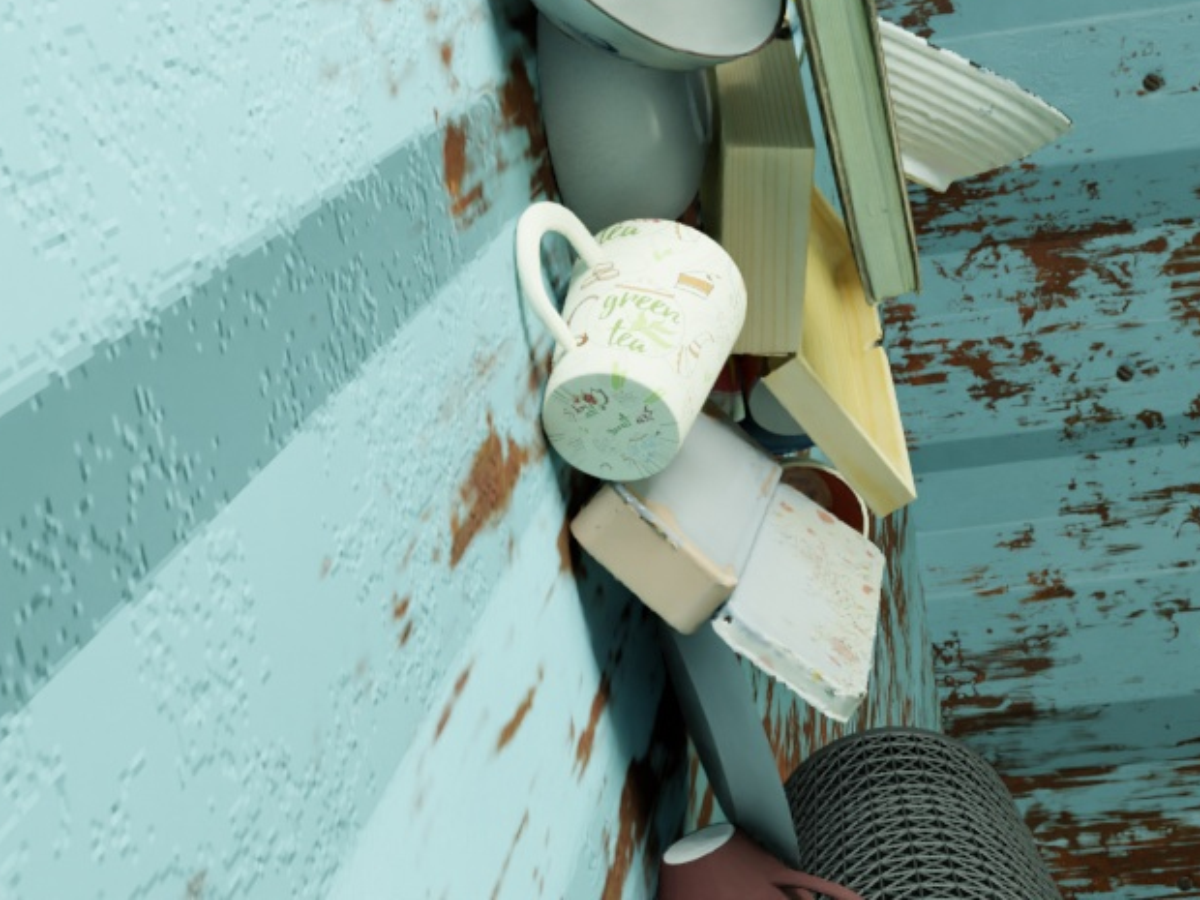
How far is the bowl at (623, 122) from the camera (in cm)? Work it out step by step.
Edges: (589, 43), (589, 230)
Physical span ≈ 9.1 cm
Span in pixels = 230 - 43 = 187 px
Focal length ≈ 1780 px
Distance from the camera = focal length × physical span / span in pixels = 1780 × 9.1 / 187 = 86.6 cm
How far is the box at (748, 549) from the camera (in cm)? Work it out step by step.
Edges: (607, 484), (865, 698)
Physical span ≈ 16.0 cm
Span in pixels = √((865 - 607)² + (698 - 484)²) = 335 px
Distance from the camera = focal length × physical span / span in pixels = 1780 × 16.0 / 335 = 85.0 cm
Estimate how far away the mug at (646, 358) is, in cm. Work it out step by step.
Edges: (632, 220), (632, 481)
Physical span ≈ 11.2 cm
Span in pixels = 481 - 220 = 261 px
Distance from the camera = focal length × physical span / span in pixels = 1780 × 11.2 / 261 = 76.4 cm
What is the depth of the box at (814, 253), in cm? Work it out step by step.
Edges: (737, 61), (881, 516)
Physical span ≈ 26.7 cm
Span in pixels = √((881 - 737)² + (516 - 61)²) = 477 px
Distance from the camera = focal length × physical span / span in pixels = 1780 × 26.7 / 477 = 99.6 cm
